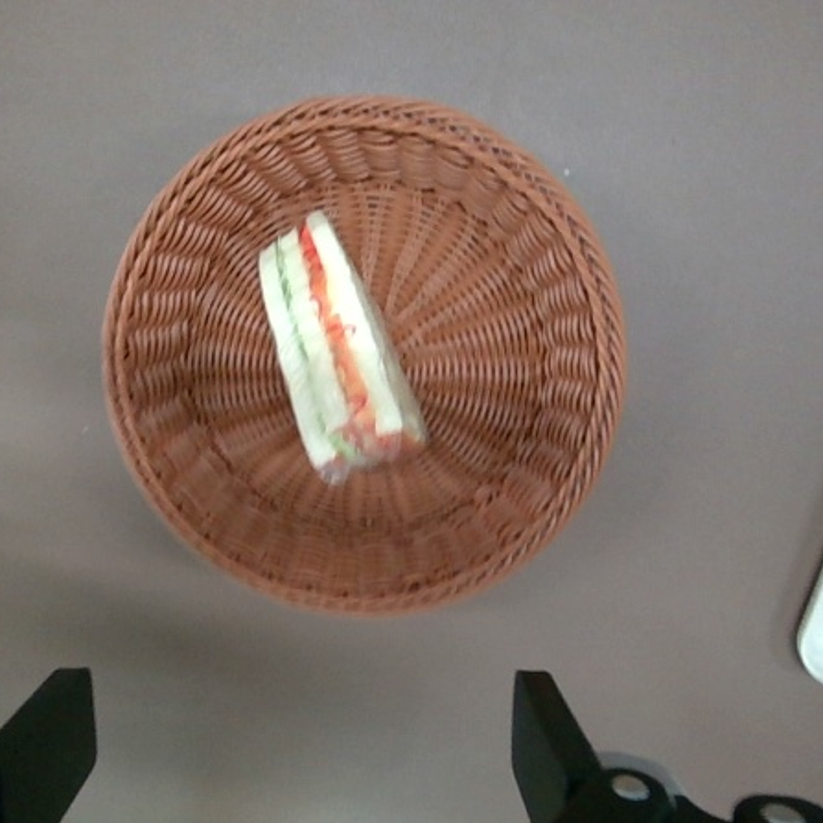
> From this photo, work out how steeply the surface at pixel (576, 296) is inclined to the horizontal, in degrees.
68°
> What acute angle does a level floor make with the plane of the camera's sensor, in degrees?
13°
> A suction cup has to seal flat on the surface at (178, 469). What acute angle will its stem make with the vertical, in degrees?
61°
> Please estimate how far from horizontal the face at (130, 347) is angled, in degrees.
60°
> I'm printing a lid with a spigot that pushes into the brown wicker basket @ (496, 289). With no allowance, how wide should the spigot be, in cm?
27.2 cm
